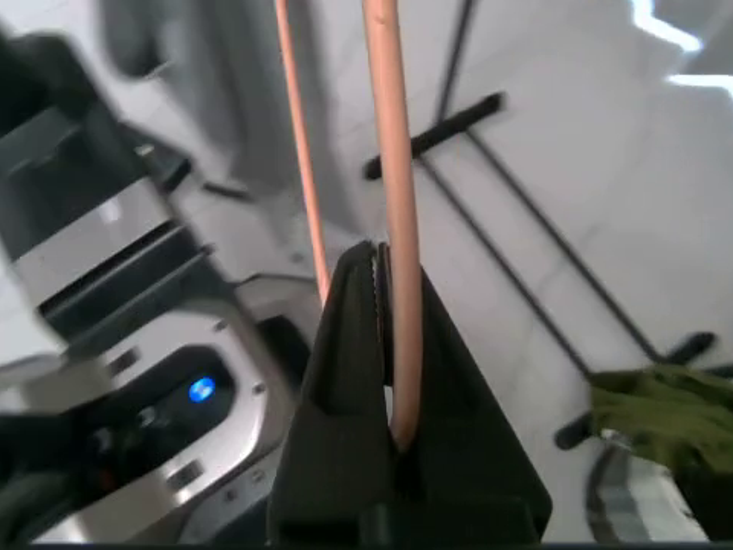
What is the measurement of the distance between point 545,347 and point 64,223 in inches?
37.41

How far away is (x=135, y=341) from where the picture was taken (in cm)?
39.4

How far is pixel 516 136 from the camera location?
1.252 meters

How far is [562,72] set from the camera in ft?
4.323

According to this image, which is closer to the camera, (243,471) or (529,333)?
(243,471)

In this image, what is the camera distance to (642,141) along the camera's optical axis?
1.252m

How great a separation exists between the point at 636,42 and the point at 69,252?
1.479 metres

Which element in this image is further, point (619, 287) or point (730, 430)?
point (619, 287)

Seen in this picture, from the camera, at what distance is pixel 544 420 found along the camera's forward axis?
103.1 centimetres

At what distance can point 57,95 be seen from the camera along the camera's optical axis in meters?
0.442

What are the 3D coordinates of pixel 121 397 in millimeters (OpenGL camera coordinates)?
(-197, -99, -382)

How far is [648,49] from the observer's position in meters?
1.340

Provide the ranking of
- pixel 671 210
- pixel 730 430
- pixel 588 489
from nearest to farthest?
pixel 730 430
pixel 588 489
pixel 671 210

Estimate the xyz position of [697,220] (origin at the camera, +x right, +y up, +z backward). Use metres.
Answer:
(0.765, 0.126, -1.187)

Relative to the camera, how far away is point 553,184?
1.212 metres

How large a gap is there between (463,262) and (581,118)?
0.503 metres

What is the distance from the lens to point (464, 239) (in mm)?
1156

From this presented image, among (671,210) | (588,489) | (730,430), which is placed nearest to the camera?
(730,430)

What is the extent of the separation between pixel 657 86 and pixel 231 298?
1332mm

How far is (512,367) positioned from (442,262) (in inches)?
10.76

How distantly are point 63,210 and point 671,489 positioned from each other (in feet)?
2.364

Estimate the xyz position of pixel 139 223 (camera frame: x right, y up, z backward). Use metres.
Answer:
(-0.194, 0.044, -0.409)

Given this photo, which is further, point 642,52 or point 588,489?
point 642,52
